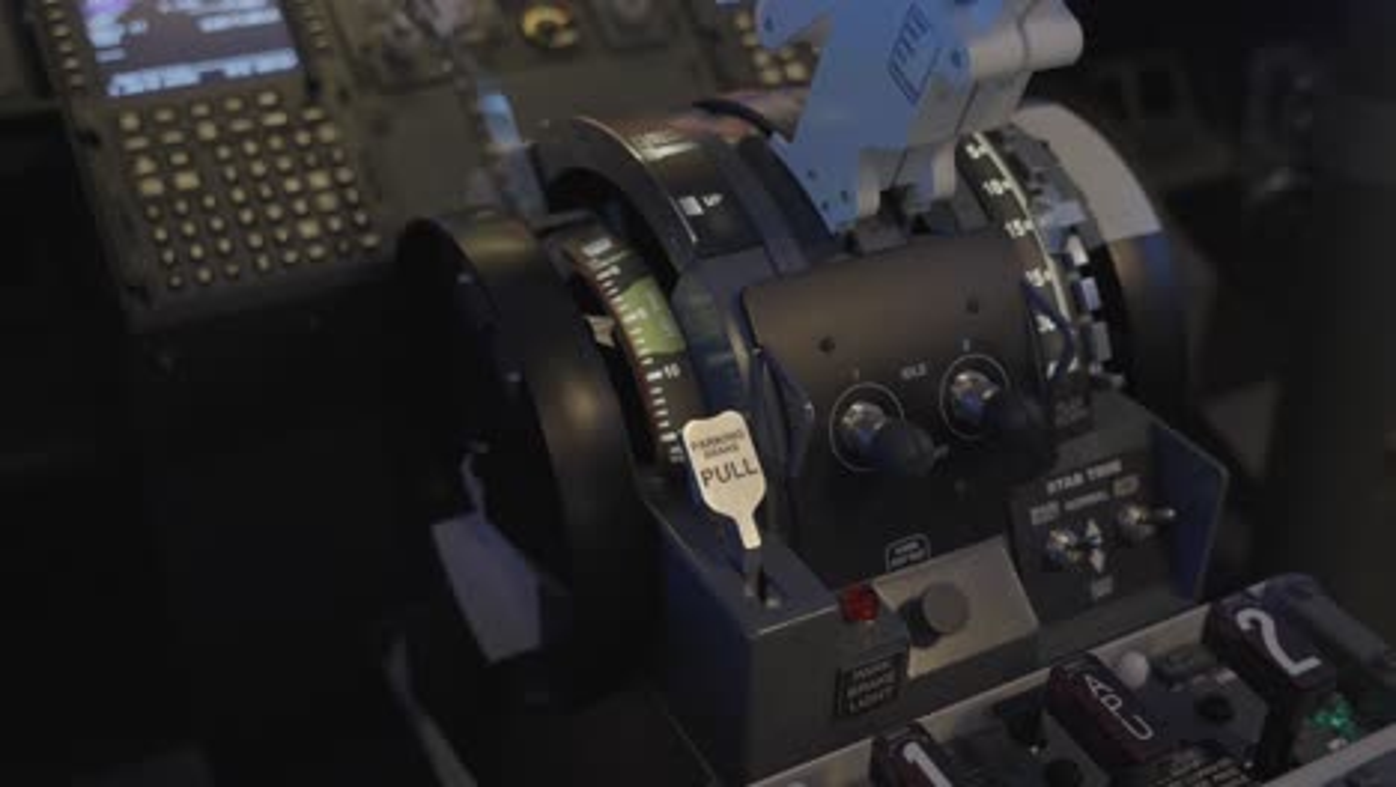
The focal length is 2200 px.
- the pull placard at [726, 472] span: 6.0 centimeters
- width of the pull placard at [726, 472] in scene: 3.0 centimeters
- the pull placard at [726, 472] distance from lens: 95.0 centimeters
